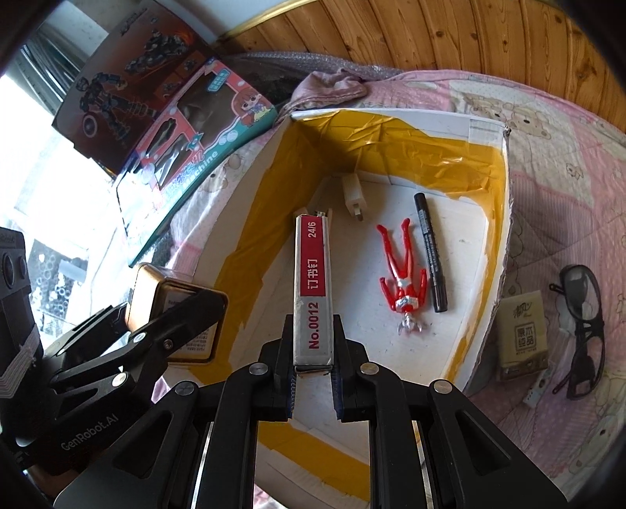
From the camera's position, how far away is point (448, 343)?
191 mm

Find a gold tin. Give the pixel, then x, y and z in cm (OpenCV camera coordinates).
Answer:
(147, 290), at (-8.5, 1.6, 10.5)

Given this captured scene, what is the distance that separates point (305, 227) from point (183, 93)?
60.0cm

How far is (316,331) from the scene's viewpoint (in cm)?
8.6

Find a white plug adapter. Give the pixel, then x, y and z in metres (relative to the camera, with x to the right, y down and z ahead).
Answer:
[354, 194], at (0.052, -0.075, 0.269)

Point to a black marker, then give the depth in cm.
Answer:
[430,251], 22.1 cm

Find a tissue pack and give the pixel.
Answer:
(522, 337)

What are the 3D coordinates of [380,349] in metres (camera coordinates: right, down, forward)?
(0.071, 0.089, 0.220)

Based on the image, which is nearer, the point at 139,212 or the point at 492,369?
the point at 492,369

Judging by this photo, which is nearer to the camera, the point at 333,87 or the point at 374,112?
the point at 374,112

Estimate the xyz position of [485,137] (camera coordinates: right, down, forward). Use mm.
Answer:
(145, -101, 141)

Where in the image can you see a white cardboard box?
(505, 184)

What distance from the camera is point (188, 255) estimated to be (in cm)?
38.8

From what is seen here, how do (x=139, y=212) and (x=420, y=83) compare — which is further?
(x=139, y=212)

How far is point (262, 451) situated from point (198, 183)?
44.1 cm

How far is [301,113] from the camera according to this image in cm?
22.9

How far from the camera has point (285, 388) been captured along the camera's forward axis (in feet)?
0.24

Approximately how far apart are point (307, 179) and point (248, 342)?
21.9cm

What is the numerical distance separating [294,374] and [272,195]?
0.701 feet

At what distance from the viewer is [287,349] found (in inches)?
3.55

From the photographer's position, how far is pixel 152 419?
1.90 inches

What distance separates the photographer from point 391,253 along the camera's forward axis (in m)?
0.25
